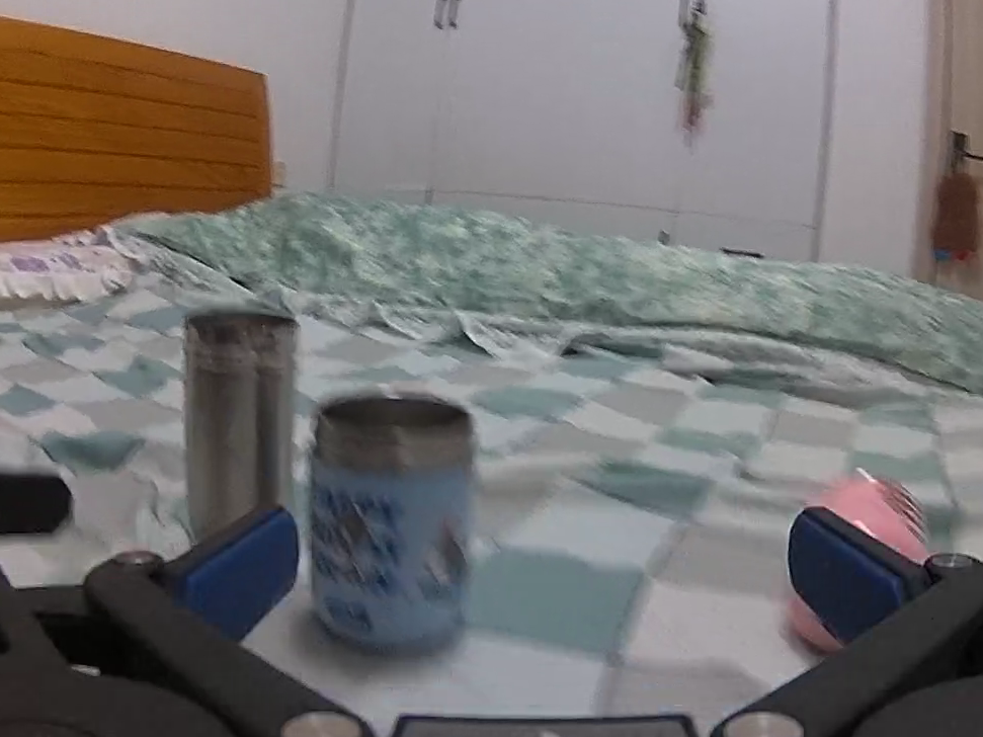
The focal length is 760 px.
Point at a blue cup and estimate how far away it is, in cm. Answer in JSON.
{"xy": [390, 473], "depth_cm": 32.0}
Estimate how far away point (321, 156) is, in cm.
263.1
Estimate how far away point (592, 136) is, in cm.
233.9
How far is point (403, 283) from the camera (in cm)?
129.6
